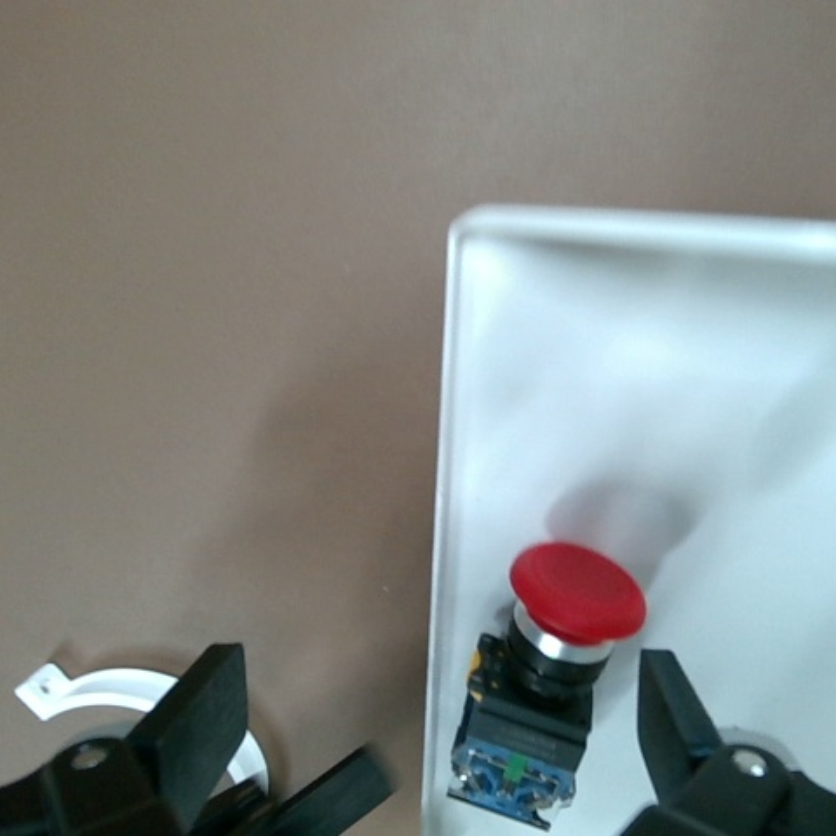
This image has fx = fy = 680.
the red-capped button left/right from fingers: 3.4 centimetres to the right
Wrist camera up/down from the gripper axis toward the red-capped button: up
